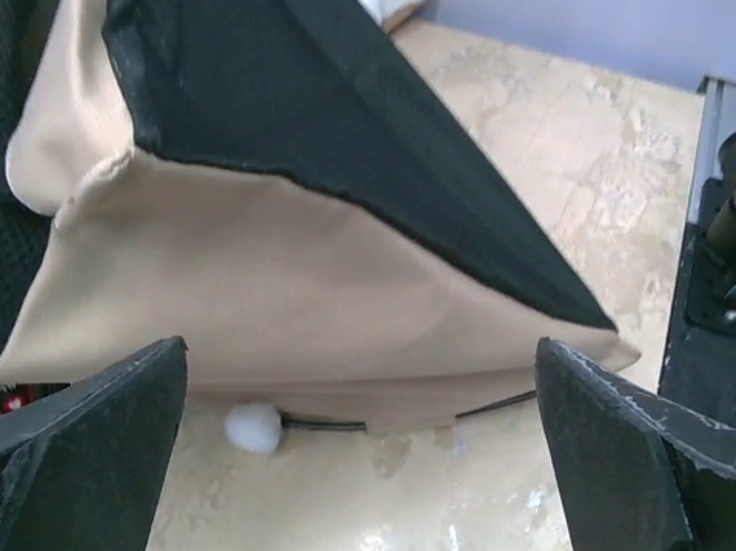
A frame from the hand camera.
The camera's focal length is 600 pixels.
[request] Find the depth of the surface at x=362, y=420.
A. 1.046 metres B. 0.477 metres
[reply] B.
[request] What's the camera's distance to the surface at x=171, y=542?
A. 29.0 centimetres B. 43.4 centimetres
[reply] B.
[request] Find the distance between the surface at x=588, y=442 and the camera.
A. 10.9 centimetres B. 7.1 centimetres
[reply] A.
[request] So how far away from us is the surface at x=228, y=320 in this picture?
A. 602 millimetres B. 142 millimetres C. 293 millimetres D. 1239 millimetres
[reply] C.
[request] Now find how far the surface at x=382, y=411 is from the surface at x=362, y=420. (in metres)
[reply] 0.022 metres
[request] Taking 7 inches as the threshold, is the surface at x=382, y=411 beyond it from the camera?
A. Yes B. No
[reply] A.
